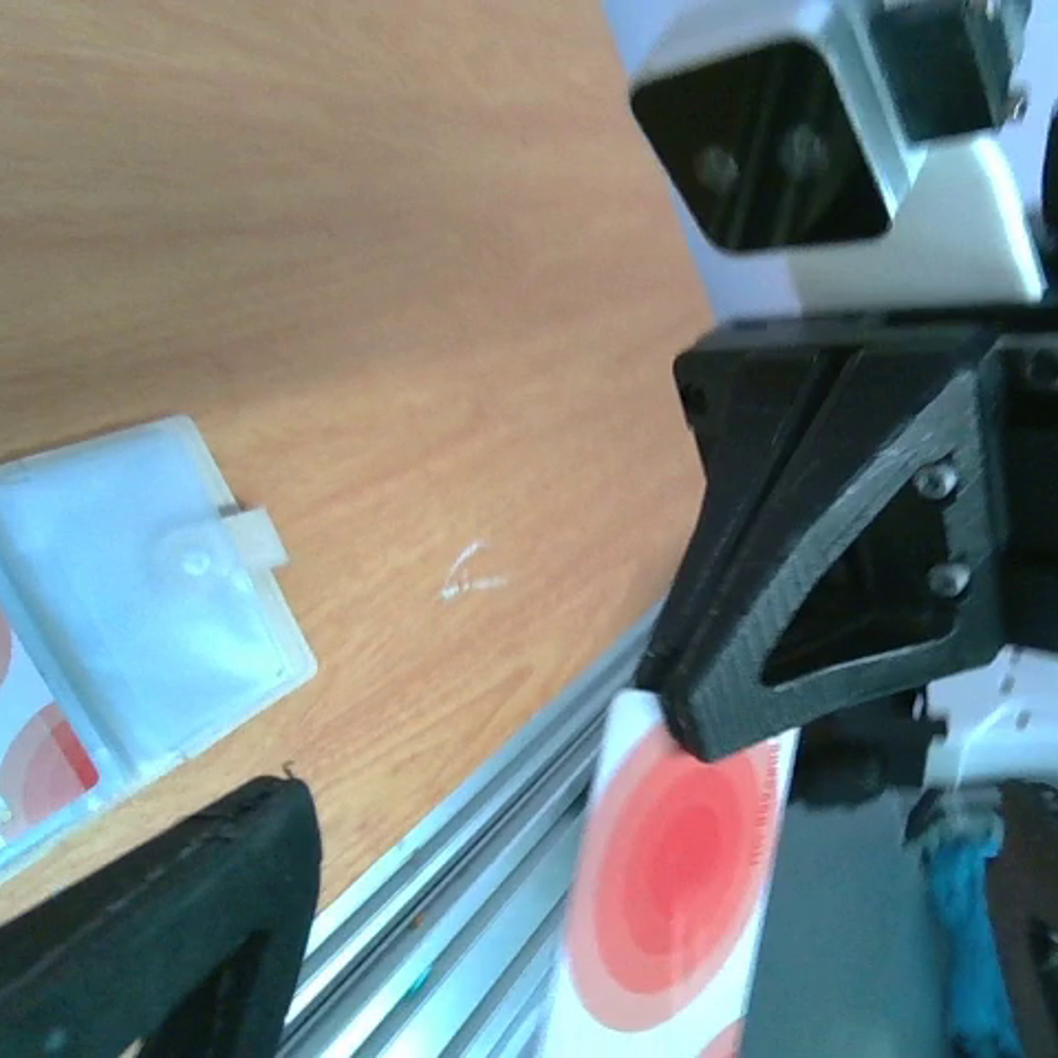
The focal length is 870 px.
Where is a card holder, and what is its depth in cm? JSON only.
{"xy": [120, 622], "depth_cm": 26.2}
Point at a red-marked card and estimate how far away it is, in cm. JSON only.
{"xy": [664, 920], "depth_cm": 13.7}
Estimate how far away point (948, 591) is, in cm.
16.3
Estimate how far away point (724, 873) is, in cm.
14.6
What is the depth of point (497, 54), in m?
0.516
